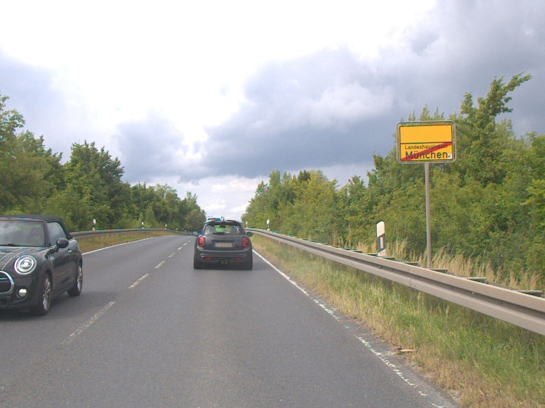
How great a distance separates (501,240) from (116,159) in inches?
1996

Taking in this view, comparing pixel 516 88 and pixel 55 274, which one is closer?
pixel 55 274

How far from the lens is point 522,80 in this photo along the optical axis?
20.3 meters

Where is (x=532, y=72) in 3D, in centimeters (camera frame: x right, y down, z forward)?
(764, -369, 2024)

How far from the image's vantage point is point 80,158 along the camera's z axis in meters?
61.3

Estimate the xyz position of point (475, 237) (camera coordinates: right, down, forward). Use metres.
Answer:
(4.53, 0.71, 15.31)

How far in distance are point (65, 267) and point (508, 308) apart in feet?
23.4

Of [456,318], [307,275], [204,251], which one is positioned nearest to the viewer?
[456,318]

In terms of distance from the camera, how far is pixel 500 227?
15.3m

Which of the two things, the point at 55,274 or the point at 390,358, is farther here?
the point at 55,274

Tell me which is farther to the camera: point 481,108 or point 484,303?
point 481,108

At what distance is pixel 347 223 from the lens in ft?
96.1

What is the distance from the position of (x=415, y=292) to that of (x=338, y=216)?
17350 millimetres

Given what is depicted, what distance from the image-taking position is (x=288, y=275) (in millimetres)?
17371

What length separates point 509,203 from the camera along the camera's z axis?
1549 cm

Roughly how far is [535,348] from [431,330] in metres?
1.75

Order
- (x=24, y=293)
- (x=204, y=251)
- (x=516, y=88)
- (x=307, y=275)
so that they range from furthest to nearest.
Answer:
(x=516, y=88) → (x=204, y=251) → (x=307, y=275) → (x=24, y=293)

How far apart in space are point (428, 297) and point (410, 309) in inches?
14.0

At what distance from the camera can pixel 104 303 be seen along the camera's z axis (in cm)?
1120

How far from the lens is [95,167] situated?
60.3 metres

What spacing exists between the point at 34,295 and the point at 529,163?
36.6 ft

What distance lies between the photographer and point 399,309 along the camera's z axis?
9.40 metres

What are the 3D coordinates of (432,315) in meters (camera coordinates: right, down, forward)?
(2.12, 1.41, 9.02)
